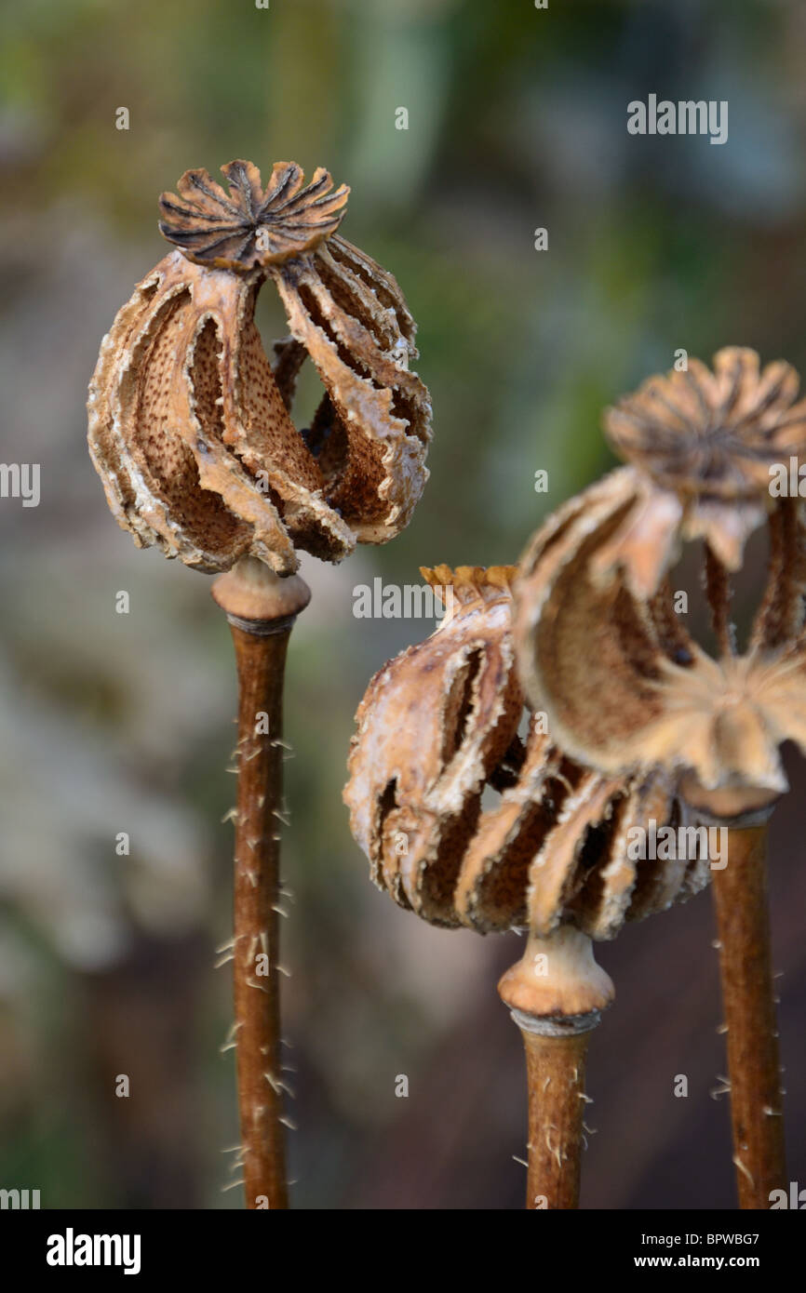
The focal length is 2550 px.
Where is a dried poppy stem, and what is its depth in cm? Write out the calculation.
Location: (259, 862)
Opposite edges: (254, 557), (259, 1204)
Apparent size = √((259 − 254)² + (1204 − 557)²) = 647 px
Actual size ≈ 5.4 cm
Depth = focal length × actual size / apparent size = 2550 × 5.4 / 647 = 21.3 cm
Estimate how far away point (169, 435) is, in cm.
20.0
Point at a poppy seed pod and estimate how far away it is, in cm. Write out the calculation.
Location: (235, 406)
Opposite edges: (248, 162), (259, 557)
Apparent size = √((259 − 248)² + (557 − 162)²) = 395 px
Actual size ≈ 3.1 cm
Depth = focal length × actual size / apparent size = 2550 × 3.1 / 395 = 20.0 cm
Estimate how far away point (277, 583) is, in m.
0.208
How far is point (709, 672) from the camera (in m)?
0.167
